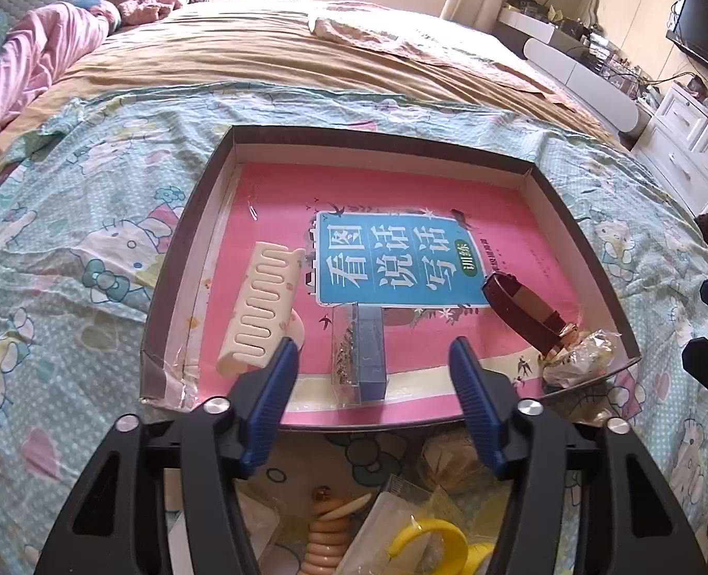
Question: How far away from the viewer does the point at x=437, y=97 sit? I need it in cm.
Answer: 43.7

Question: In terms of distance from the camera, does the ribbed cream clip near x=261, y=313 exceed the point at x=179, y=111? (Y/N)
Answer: N

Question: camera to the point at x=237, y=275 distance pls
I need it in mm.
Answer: 196

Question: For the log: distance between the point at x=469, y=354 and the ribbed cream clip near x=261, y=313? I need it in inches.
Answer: 3.6

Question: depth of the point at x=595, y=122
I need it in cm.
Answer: 62.6

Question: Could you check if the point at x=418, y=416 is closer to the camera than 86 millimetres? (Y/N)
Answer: N

